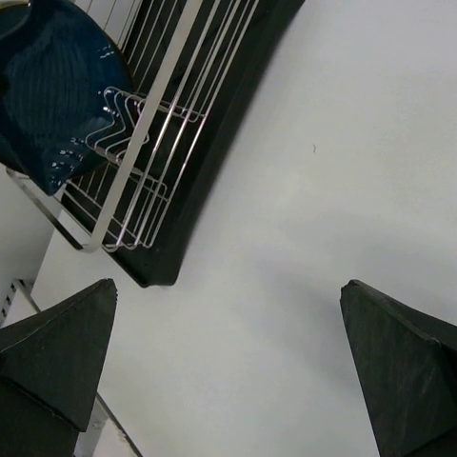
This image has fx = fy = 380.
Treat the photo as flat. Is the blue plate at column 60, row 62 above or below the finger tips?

Above

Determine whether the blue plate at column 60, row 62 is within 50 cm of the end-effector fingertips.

Yep

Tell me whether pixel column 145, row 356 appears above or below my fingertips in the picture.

Below

